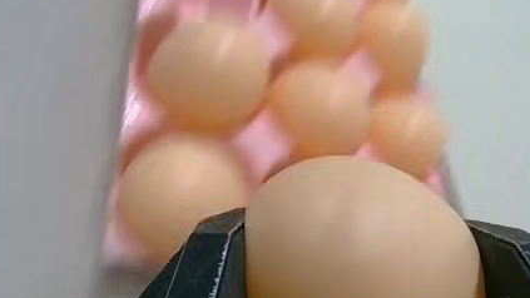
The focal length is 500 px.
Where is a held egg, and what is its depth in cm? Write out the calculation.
Position in the image: (361, 271)
Endpoints: (247, 272), (481, 272)
Size in the image = 481 - 247 = 234 px
Real size ~ 4.1 cm
Distance = focal length * real size / size in the image = 500 * 4.1 / 234 = 8.8 cm
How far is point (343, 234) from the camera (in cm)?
8.2
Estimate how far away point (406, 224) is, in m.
0.084
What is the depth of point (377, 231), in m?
0.082
